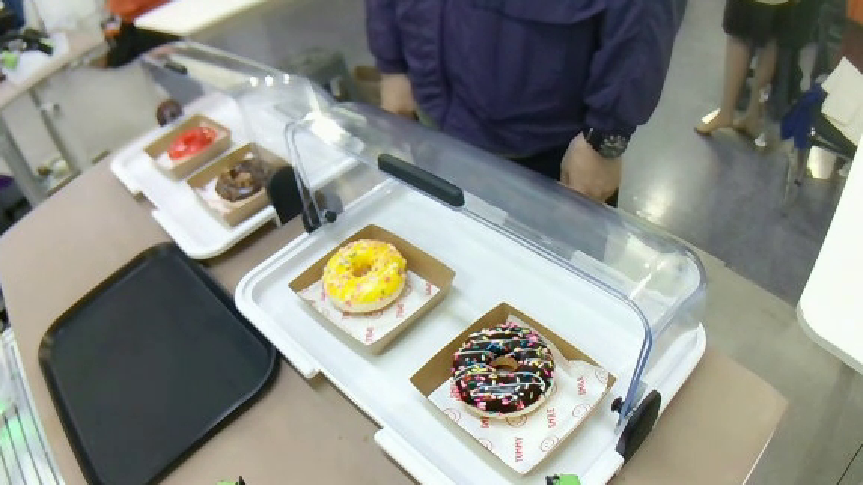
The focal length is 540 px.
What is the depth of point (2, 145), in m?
1.218
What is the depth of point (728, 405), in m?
0.470
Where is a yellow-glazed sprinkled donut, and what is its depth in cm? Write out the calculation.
Location: (365, 276)
Opposite edges: (323, 275), (407, 275)
Apparent size = 407 - 323 = 84 px
Real size ~ 9.5 cm
Distance = focal length * real size / apparent size = 540 * 9.5 / 84 = 61.1 cm
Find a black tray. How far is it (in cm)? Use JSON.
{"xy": [148, 366], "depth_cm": 58.7}
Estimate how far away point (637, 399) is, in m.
0.409
